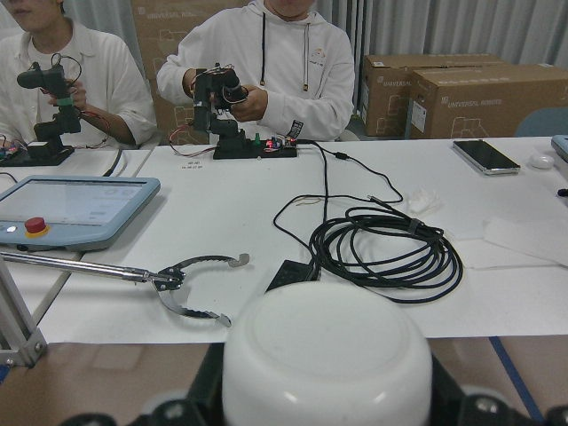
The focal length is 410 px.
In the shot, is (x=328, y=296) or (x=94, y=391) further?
(x=94, y=391)

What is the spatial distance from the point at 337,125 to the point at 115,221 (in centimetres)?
81.7

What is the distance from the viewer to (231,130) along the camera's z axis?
0.959m

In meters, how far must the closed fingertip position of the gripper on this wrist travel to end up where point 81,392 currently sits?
0.310

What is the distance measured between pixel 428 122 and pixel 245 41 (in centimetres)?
155.6

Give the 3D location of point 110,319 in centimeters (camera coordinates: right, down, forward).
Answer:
(-23.4, 14.3, 55.1)

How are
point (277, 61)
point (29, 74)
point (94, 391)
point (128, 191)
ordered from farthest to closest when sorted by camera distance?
point (277, 61), point (29, 74), point (128, 191), point (94, 391)

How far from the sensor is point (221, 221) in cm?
74.5

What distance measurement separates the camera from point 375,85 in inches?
109.04

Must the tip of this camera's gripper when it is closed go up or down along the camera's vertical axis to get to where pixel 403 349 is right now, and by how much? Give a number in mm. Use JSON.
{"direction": "up", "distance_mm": 21}

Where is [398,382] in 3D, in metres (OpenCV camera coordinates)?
(0.028, 0.041, 0.101)

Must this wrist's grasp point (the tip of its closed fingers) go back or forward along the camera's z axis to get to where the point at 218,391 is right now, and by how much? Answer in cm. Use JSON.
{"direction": "back", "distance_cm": 3.0}

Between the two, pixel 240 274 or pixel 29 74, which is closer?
pixel 240 274

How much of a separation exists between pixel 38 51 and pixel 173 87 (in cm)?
39.7

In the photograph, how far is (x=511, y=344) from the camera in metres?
0.407

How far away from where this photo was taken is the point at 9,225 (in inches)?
26.98

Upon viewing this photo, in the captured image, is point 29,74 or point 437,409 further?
point 29,74

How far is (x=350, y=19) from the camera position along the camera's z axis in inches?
114.47

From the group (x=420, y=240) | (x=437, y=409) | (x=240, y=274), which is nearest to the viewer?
(x=437, y=409)

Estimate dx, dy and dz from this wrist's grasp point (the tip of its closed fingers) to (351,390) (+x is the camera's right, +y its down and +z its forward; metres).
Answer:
(0.004, -0.016, -0.063)

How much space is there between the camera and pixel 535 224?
0.709 meters

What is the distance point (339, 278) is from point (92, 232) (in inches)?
15.71

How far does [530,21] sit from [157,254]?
336.2 cm

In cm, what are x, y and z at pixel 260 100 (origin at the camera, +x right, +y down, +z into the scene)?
(-7.0, -31.0, 114.0)

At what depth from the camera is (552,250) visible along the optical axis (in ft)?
2.130

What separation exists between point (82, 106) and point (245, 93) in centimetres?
41.9

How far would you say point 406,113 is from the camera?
282.9cm
